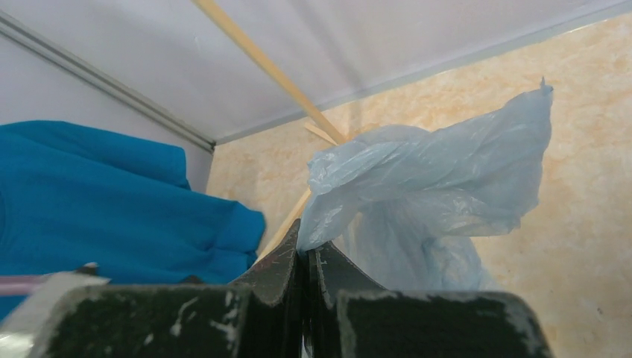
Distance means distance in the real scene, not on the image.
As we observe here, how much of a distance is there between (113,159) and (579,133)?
0.656 m

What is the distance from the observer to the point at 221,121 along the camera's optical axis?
0.829 m

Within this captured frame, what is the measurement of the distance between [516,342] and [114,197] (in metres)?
0.517

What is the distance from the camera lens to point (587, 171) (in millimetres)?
408

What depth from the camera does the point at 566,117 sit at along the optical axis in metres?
0.445

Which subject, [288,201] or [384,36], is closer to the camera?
[384,36]

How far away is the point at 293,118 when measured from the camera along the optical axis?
758 mm

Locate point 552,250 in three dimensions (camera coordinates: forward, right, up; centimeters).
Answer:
(39.6, 29.4, -8.6)

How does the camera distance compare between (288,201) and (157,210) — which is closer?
(157,210)

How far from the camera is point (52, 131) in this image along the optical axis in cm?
41.7

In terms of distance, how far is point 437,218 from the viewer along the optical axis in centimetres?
15.8

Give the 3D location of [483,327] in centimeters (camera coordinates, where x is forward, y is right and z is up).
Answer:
(3.1, 1.6, -1.4)

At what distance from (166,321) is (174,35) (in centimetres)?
68.2

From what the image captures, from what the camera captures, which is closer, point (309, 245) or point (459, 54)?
point (309, 245)

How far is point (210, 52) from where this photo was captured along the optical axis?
0.627 metres

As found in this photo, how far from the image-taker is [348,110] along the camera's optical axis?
0.670m

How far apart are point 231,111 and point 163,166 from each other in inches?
11.71
